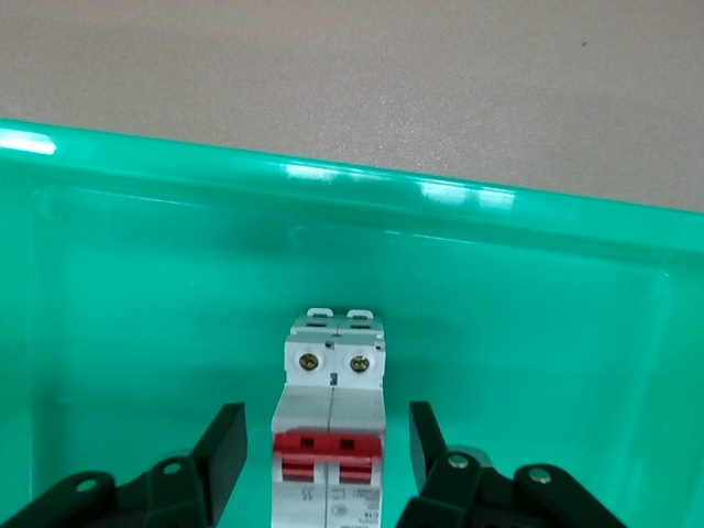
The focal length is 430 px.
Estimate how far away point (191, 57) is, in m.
0.17
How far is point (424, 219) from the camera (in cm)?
16.4
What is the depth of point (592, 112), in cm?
17.2
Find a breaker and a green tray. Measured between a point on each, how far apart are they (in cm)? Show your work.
Breaker: pixel (328, 424), depth ~ 12.8 cm
Green tray: pixel (541, 314), depth ~ 18.7 cm
Gap across the image ~ 9.4 cm
Depth gap = 18.7 - 12.8 = 5.9 cm
Distance = sqrt(gap across the image**2 + depth gap**2) = sqrt(9.4**2 + 5.9**2) = 11.1 cm
